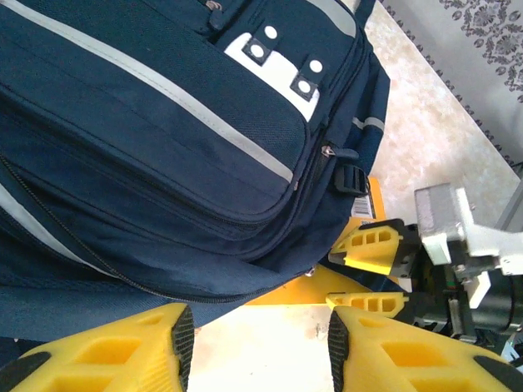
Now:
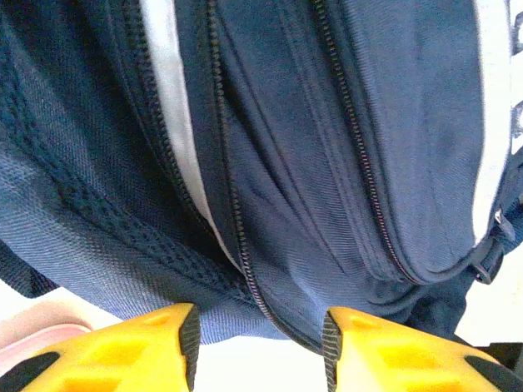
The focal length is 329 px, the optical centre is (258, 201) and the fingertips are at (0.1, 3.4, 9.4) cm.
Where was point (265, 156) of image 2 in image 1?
[96, 216]
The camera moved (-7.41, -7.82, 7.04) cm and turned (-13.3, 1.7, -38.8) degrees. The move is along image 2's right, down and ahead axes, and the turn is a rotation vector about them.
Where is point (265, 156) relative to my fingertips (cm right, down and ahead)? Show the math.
In image 1: (96, 216)
Lens distortion: small
Corrected for the turn = (96, 216) rotated by (13.3, -1.7, 38.8) degrees = (129, 27)
Disparity in x = 129 - 265 = -136 px
Pixels from centre = 129 - 258 = -129 px
Depth = (focal length * move right - pixels from centre * move ahead) / disparity = (329 * (-7.41) - (-129) * 7.04) / (-136) = (-2437.89 - (-908.16)) / (-136) = -1529.73 / (-136) = 11.2 cm
Right of the camera = (x - centre x) * depth / focal length = (265 - 258) * 11.2 / 329 = 0.2 cm
Down from the camera = (y - centre y) * depth / focal length = (156 - 201) * 11.2 / 329 = -1.5 cm
From the fingertips = (right, down, depth) - fingertips = (0.2, -1.5, 11.2) - (0.1, 3.4, 9.4) = (0.1, -4.9, 1.8) cm
Between the fingers? no
